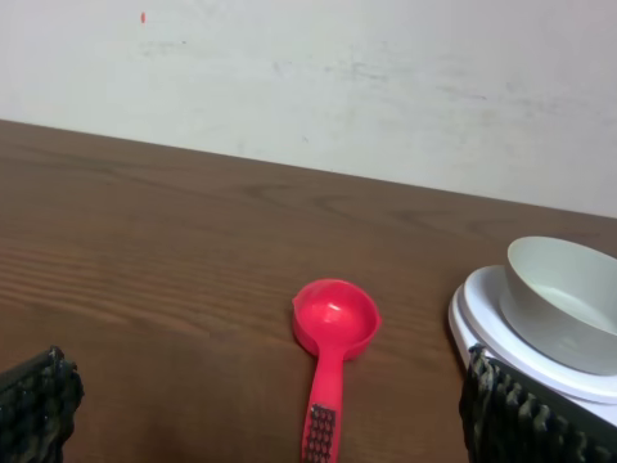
Query: What's the depth to the pale wall at pixel (374,77), in cm? Answer in JSON.
Result: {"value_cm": 54.8}
Query: dist the spot at (462,272) to the red plastic scoop at pixel (336,323), in cm? Answer in JSON.
Result: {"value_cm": 18.8}
Query: How far back from the lens is the red plastic scoop at pixel (336,323), in cm? Answer in JSON.
Result: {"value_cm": 33.4}
Query: Does the camera see the spot at (25,293) at a greater distance than the spot at (462,272)? Answer in JSON.
Result: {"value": false}
Query: Would you say the spot at (271,430) is behind the spot at (374,44), depth-wise, from the camera's view? Answer in JSON.
Result: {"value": false}
Query: Estimate the distance between the camera and the spot at (275,279). (in cm) Answer in JSON.
Result: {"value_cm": 38.5}
